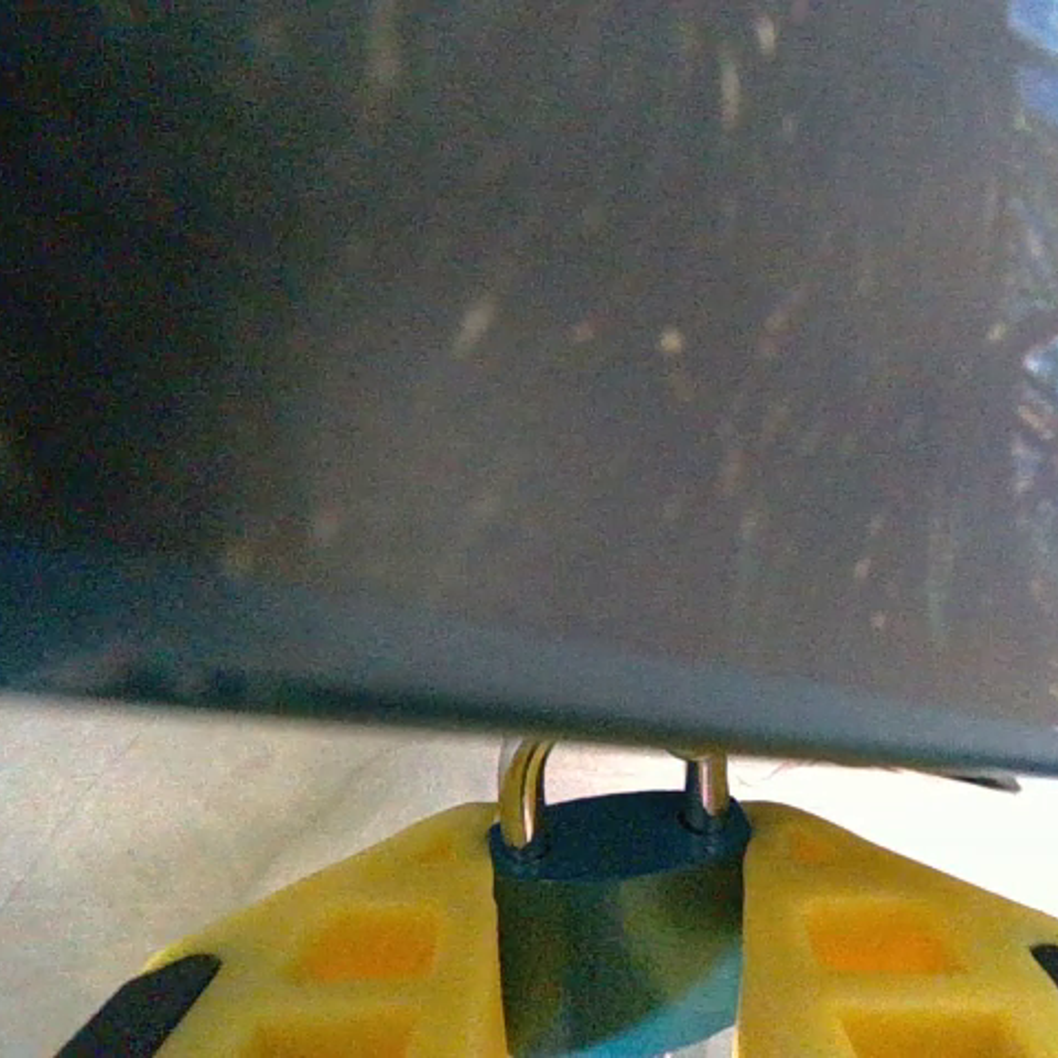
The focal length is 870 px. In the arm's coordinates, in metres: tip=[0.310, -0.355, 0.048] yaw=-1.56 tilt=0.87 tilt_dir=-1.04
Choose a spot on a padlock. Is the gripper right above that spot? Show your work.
Padlock: pixel (620, 959)
Going straight down, the gripper lands at: (464, 794)
Error right in the image ≈ -0.010 m (measured in the arm's xy plane; from this camera angle, the point appears right of the landing spot)
Error up in the image ≈ -0.003 m
Image right, in the arm's axes = (cos(yaw), sin(yaw)) = (cos(-1.56), sin(-1.56)) = (0.011, -1.000)
Image up, in the arm's axes = (-sin(yaw), cos(yaw)) = (1.000, 0.011)
Move = error right × image right + error up × image up = -0.010 × (0.011, -1.000) + (-0.003) × (1.000, 0.011) = (-0.003, 0.010) m
New position = tip + move = (0.310, -0.355) + (-0.003, 0.010) = (0.307, -0.345) m
Length of the move = √((-0.003)² + 0.010²) = 0.010 m
Lined up (within 0.02 m)? 0.010 < 0.02, so yes
